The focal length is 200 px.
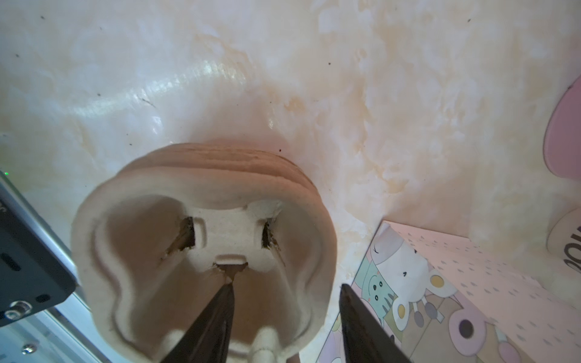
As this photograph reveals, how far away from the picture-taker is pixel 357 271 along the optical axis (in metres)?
0.210

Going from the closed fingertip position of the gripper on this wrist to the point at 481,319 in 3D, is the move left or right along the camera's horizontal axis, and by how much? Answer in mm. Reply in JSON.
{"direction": "right", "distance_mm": 104}

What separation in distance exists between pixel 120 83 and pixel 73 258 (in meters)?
0.104

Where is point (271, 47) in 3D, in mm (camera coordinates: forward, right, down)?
(136, -9, -82)

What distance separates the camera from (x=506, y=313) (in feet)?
0.364

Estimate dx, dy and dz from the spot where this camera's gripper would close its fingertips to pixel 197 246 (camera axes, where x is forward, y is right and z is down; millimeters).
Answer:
(29, -53, -11)

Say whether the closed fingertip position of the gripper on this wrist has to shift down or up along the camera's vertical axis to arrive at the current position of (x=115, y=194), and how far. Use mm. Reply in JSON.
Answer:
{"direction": "up", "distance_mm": 45}

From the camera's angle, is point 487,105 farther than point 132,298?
Yes

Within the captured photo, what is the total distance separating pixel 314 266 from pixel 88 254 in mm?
90

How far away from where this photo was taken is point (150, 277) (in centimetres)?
9.8

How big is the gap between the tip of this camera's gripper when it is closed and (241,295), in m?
0.044

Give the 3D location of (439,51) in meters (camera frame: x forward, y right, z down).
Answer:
(0.153, 0.116, -0.089)

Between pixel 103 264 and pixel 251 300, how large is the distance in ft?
0.250

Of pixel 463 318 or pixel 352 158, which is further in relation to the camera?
pixel 352 158

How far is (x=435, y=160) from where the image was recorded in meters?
0.181

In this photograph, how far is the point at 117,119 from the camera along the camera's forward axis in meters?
0.137

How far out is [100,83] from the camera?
5.10 inches

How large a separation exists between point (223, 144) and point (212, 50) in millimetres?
58

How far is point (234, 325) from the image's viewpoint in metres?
0.112

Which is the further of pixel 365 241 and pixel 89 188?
pixel 365 241

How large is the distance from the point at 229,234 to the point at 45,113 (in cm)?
14.0

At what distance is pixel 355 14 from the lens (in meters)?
0.138

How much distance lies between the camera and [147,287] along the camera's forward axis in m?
0.097

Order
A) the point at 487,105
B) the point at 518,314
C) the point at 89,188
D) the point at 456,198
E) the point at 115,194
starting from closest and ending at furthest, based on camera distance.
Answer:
the point at 115,194
the point at 518,314
the point at 89,188
the point at 487,105
the point at 456,198

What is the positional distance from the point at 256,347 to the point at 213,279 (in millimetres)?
44

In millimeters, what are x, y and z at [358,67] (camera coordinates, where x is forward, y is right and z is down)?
(148, 53, -75)

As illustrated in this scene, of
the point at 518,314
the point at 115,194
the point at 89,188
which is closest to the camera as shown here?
the point at 115,194
